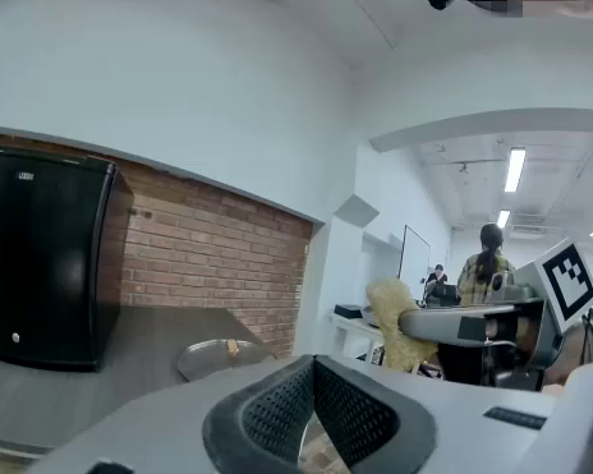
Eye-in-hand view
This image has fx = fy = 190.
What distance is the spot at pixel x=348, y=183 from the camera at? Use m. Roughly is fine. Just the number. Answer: 1.3
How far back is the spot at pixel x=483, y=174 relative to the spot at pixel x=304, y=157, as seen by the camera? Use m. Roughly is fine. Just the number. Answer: 1.1
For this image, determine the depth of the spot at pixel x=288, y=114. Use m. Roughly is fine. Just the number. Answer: 1.2
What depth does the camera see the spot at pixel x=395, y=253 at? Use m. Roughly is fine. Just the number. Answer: 2.3
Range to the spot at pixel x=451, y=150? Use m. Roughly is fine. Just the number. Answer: 2.3
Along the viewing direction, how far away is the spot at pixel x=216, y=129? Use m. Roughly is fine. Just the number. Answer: 0.9
